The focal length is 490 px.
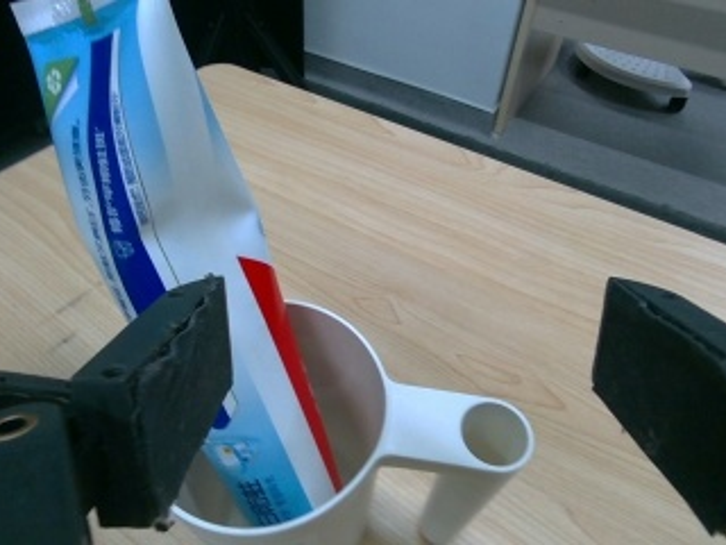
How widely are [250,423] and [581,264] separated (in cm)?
25.4

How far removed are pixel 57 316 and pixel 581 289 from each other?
12.42 inches

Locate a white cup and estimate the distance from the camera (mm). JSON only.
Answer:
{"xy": [345, 453], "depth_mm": 193}

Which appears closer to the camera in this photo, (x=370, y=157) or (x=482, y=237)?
(x=482, y=237)

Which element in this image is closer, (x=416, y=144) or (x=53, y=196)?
(x=53, y=196)

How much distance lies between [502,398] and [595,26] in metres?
1.289

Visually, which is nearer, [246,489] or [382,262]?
[246,489]

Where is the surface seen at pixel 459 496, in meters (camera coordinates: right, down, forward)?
(0.031, 0.072, 0.158)

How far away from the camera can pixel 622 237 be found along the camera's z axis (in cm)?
34.3

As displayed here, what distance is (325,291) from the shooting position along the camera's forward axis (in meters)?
0.302

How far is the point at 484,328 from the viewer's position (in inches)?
11.26

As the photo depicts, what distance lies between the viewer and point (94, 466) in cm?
6.3

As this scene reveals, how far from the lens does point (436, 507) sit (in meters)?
0.178

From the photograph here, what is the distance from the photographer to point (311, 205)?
0.355 metres

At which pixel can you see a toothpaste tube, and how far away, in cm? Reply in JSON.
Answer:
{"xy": [157, 228], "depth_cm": 12.4}

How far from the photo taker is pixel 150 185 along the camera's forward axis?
0.392 feet

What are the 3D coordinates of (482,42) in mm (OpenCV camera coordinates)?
(344, -663, 1406)

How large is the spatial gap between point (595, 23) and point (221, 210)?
1.388 m

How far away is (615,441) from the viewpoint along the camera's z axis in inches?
9.53
